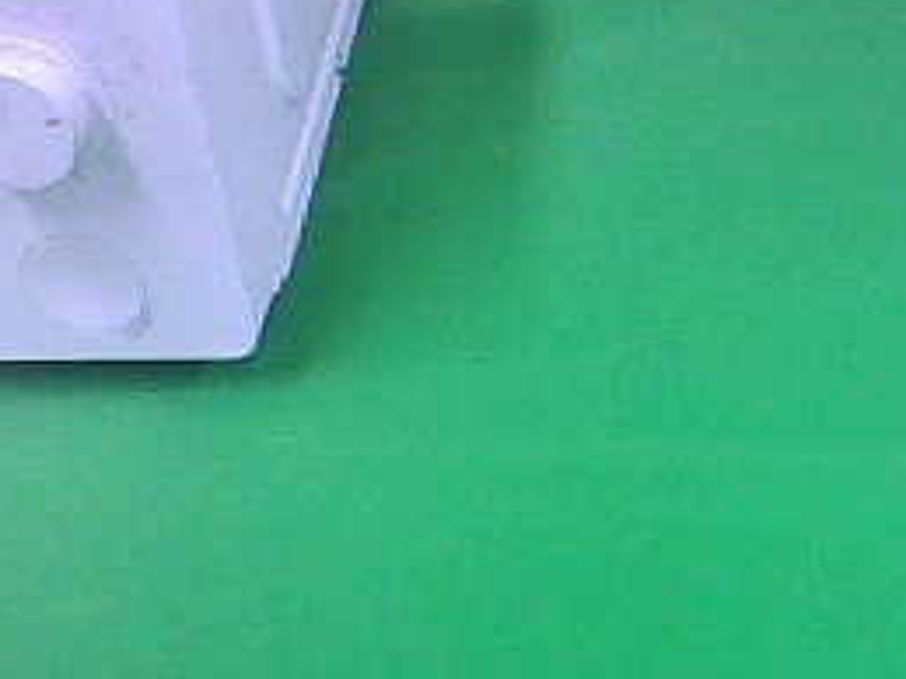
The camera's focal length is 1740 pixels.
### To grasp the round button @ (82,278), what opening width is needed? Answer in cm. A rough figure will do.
Roughly 4 cm

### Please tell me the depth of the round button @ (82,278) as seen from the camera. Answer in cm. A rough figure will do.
Roughly 52 cm

